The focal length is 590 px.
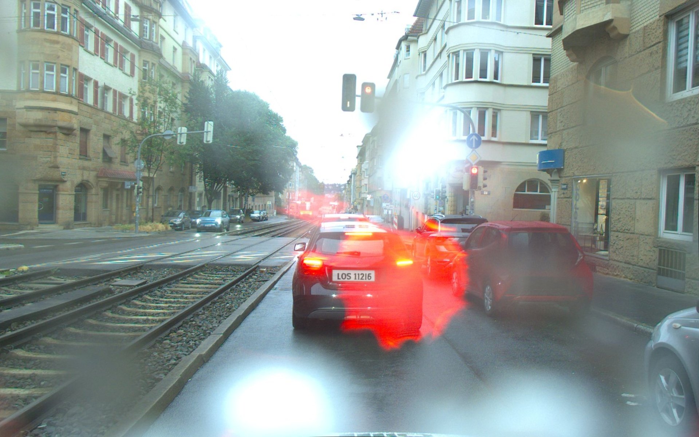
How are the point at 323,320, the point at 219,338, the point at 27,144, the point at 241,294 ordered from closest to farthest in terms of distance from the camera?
the point at 219,338 → the point at 323,320 → the point at 241,294 → the point at 27,144

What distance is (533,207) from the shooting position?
39.5 metres

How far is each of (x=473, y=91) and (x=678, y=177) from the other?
71.9 ft

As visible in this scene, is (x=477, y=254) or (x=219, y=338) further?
(x=477, y=254)

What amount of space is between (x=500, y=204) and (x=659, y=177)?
21.8 metres

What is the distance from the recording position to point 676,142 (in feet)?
39.6

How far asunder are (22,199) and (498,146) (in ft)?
90.7

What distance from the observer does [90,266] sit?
14801mm

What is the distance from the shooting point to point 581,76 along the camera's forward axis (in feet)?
55.9

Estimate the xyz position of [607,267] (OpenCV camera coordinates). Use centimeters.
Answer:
(646, 128, 1505)

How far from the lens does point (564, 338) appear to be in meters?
7.75

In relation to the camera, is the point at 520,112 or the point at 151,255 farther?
the point at 520,112

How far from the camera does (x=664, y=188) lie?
12753mm

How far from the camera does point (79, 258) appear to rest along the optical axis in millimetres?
17381

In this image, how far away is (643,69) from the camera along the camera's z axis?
44.5 feet

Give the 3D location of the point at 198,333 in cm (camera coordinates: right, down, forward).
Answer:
(-202, 145, 756)

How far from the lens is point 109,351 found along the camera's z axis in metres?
7.03

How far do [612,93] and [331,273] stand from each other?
12.5 metres

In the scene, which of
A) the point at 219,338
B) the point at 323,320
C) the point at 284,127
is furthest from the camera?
the point at 284,127

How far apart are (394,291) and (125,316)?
15.0 ft

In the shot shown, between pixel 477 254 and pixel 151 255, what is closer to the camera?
pixel 477 254

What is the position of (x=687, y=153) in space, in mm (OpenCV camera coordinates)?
(6624, -1173, 11717)

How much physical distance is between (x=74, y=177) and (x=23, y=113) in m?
4.51
